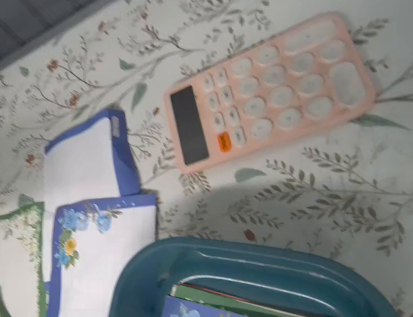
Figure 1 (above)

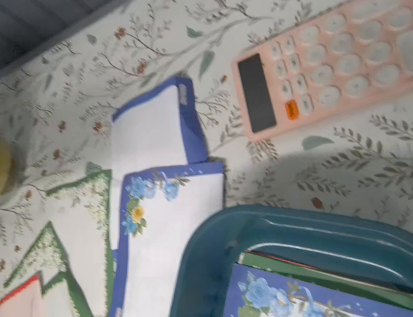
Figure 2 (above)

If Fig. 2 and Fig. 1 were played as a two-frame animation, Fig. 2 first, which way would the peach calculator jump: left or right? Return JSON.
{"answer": "left"}
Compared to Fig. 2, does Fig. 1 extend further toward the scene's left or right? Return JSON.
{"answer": "right"}
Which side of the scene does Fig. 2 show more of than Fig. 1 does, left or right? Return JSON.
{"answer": "left"}
